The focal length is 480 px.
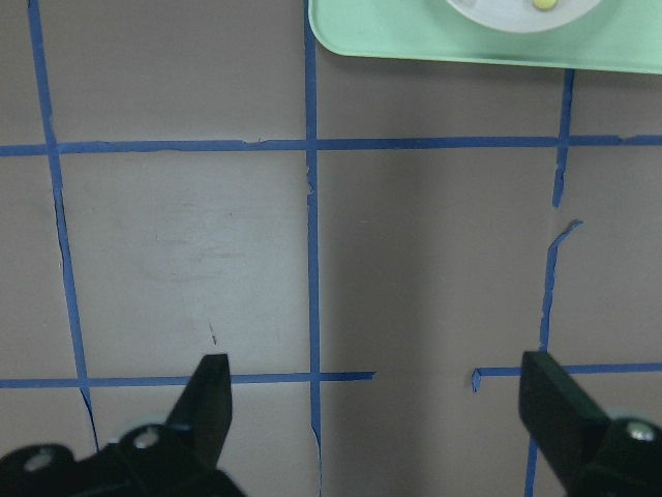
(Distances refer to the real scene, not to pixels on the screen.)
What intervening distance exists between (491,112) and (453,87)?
4.3cm

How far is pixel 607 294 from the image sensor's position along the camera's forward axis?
1.624 ft

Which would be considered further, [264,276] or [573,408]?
[264,276]

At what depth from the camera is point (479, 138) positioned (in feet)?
1.490

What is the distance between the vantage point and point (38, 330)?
484 mm

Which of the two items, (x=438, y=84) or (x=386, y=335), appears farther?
(x=386, y=335)

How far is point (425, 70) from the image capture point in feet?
1.440

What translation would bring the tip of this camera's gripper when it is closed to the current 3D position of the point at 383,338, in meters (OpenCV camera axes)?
(0.033, 0.055, 0.338)

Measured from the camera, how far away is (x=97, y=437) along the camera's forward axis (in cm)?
51.4

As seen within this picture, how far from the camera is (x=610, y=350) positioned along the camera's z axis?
1.672 ft

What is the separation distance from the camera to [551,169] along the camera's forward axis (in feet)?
1.520

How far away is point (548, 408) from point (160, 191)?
40.9 cm

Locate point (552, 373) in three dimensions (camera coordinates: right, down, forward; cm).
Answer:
(5.6, 3.3, 12.6)

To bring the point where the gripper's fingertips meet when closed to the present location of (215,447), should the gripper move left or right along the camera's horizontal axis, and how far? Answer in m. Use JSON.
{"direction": "left", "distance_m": 0.044}

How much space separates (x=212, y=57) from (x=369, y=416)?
15.34 inches

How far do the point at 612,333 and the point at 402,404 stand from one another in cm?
23.2

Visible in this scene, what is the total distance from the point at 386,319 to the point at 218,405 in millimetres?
373

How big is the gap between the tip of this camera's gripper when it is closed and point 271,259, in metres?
0.325

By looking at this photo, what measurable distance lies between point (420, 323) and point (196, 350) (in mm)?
231

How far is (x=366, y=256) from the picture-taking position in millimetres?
477

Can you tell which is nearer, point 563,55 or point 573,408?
point 573,408

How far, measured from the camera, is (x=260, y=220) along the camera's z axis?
0.464 metres

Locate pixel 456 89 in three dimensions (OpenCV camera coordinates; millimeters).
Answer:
(107, -144, 443)

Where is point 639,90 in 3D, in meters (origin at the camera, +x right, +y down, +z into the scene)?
(0.280, -0.146, 0.449)

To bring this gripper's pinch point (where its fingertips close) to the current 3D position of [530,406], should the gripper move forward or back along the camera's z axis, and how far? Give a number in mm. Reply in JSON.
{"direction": "back", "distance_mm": 22}

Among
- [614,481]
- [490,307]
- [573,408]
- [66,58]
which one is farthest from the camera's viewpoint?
[490,307]

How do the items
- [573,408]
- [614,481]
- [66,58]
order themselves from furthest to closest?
[66,58]
[573,408]
[614,481]
